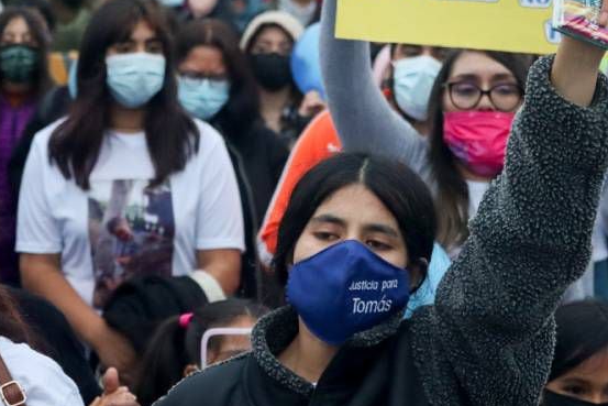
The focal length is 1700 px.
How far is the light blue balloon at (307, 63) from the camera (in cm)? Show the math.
Endpoints: (316, 22), (320, 96)
Actual span ≈ 34.0 cm
Span in pixels = √((320 - 316)² + (96 - 22)²) = 74 px
Distance from the camera = focal length · actual span / span in pixels = 1700 · 34.0 / 74 = 781.1 cm
